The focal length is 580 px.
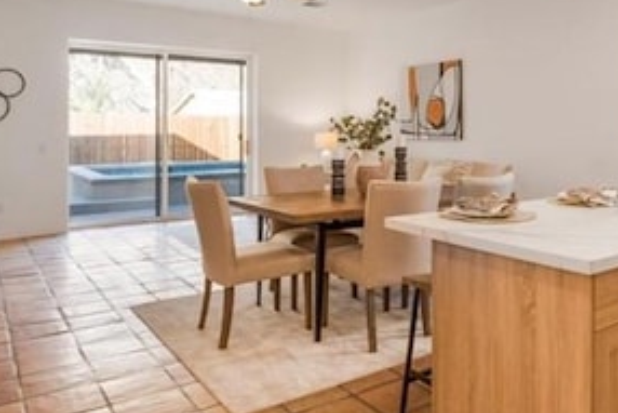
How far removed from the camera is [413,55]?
7.53 metres

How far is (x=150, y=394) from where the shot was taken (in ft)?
10.2

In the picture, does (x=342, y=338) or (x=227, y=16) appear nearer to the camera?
(x=342, y=338)

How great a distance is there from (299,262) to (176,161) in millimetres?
4916

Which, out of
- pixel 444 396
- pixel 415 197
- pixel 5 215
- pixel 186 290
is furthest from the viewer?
pixel 5 215

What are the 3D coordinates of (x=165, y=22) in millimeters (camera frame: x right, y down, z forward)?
(-1745, -2362, 7702)

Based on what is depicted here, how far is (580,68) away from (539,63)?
54cm

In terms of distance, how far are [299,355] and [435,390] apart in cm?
142

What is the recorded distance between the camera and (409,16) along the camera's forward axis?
7.52 meters

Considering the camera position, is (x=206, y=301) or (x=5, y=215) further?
(x=5, y=215)

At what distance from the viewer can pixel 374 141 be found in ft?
14.4

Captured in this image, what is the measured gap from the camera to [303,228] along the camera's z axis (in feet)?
14.6

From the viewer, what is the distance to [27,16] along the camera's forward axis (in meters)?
7.10

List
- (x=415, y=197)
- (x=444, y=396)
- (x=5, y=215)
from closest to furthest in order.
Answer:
(x=444, y=396) → (x=415, y=197) → (x=5, y=215)

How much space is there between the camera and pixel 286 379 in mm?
3121

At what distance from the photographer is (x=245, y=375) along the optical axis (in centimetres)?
321

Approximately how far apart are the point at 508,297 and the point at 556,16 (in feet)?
15.3

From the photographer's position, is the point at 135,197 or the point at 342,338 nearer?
the point at 342,338

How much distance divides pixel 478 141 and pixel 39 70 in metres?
5.04

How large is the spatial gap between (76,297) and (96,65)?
3875 mm

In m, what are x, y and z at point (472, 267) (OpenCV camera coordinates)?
(0.53, 0.19, 1.86)

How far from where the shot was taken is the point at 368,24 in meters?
8.33

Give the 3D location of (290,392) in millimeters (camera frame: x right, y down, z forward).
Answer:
(-44, 845, 2981)
